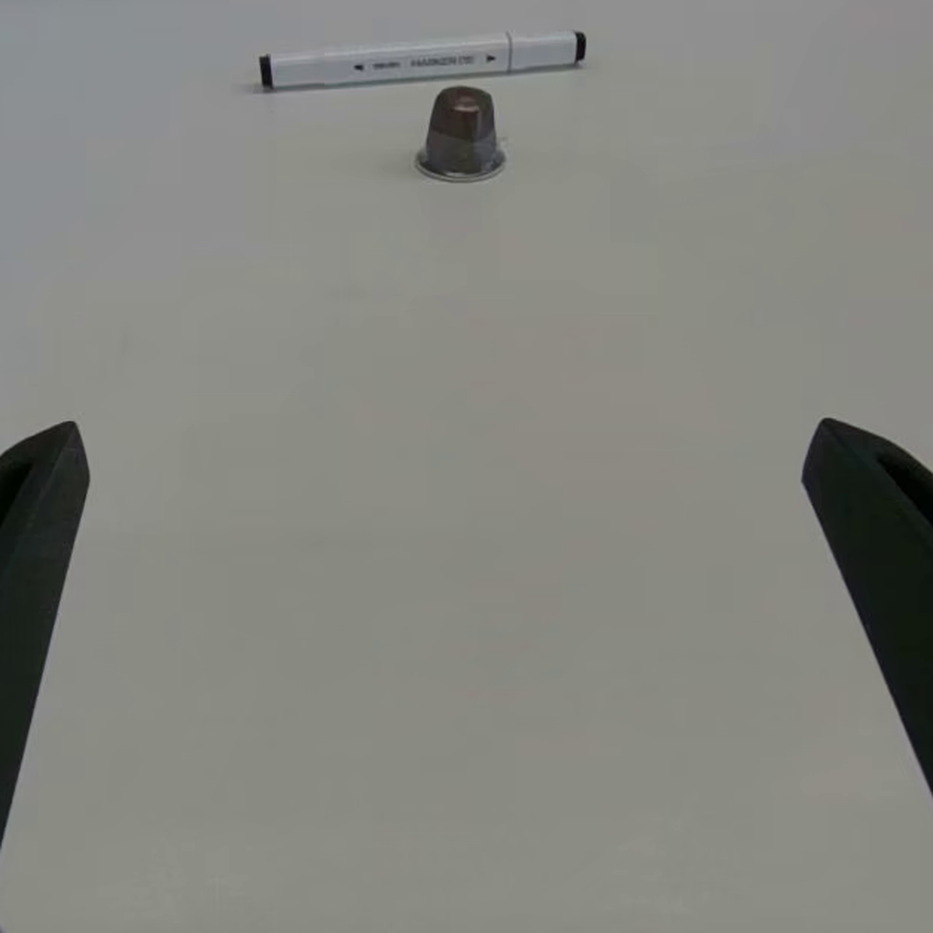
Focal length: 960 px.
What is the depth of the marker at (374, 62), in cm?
45.8
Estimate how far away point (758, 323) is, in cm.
30.5
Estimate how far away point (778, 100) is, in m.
0.427
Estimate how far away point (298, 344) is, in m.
0.306
